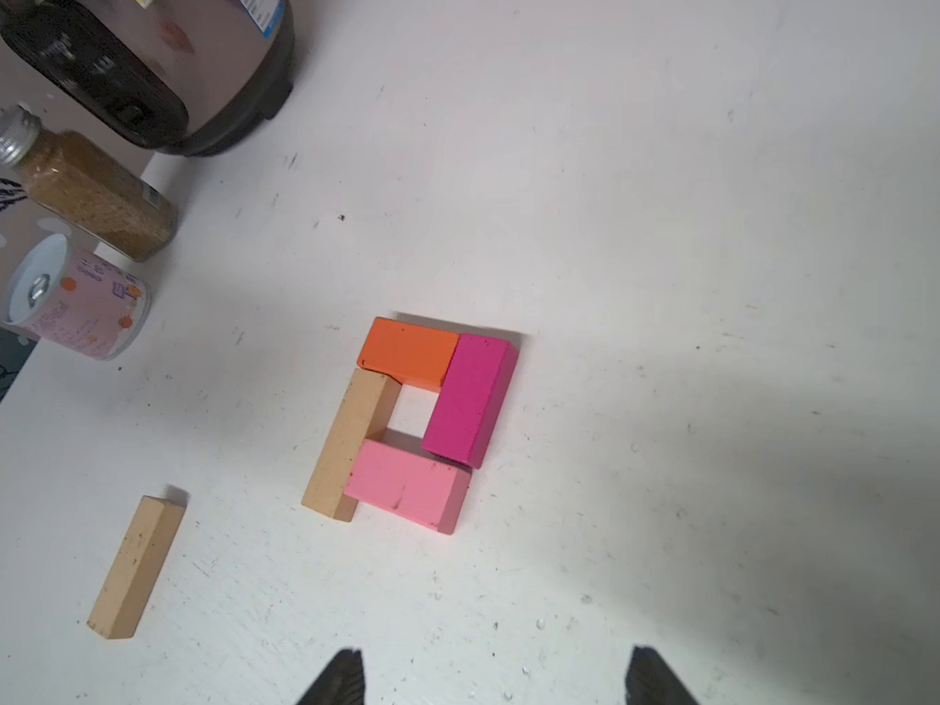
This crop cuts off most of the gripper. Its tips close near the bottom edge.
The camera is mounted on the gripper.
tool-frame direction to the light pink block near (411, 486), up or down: down
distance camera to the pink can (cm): 35.5
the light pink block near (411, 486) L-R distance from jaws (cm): 4.1 to the left
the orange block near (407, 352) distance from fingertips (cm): 18.2
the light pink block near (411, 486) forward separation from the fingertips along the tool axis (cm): 12.2
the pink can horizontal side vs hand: left
